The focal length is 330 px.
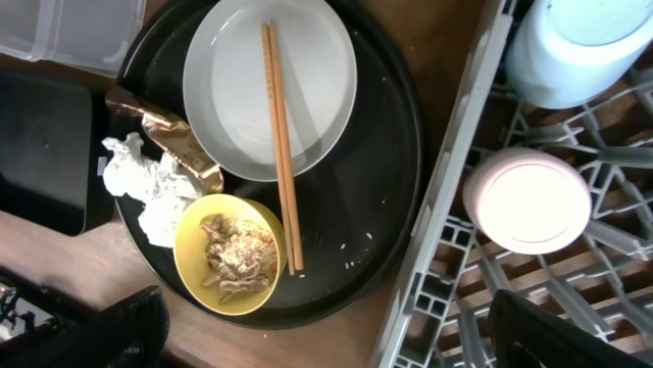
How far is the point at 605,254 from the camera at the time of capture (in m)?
0.256

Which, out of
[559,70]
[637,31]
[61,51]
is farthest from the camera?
[61,51]

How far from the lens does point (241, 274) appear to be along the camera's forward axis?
341mm

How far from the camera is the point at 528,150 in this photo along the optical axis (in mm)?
194

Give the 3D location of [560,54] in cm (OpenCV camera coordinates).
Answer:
(12.6, -6.9, 17.5)

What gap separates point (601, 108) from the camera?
9.94 inches

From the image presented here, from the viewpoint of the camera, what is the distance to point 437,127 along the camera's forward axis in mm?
294

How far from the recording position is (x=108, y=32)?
353 mm

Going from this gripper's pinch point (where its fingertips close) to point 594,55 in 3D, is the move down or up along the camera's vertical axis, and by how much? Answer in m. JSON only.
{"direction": "up", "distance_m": 0.100}

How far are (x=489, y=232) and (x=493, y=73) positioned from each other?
0.092 metres

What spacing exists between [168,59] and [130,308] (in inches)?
14.41

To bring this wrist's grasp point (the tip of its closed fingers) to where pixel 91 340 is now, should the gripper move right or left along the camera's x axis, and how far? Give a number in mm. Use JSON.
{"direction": "left", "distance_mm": 47}

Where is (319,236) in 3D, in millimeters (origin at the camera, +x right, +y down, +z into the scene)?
(-4, 54, 337)

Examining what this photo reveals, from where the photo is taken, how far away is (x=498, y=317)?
9.0cm

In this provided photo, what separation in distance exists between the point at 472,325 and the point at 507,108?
0.586ft

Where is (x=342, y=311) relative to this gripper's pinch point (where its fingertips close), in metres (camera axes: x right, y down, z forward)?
(0.018, 0.087, 0.221)

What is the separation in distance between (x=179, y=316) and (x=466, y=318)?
336 millimetres

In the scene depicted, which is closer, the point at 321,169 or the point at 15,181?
the point at 321,169

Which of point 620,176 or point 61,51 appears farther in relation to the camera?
point 61,51

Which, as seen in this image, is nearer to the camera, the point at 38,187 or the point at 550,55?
the point at 550,55

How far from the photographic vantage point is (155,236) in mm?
373

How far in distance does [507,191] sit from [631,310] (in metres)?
0.167

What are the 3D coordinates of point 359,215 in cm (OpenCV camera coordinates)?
(3.5, 3.1, 32.2)

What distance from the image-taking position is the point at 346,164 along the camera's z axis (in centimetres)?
32.1

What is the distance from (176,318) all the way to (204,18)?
35.2cm

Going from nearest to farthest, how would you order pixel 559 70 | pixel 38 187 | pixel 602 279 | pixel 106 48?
pixel 559 70 → pixel 602 279 → pixel 106 48 → pixel 38 187

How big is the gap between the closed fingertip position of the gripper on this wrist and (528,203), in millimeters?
146
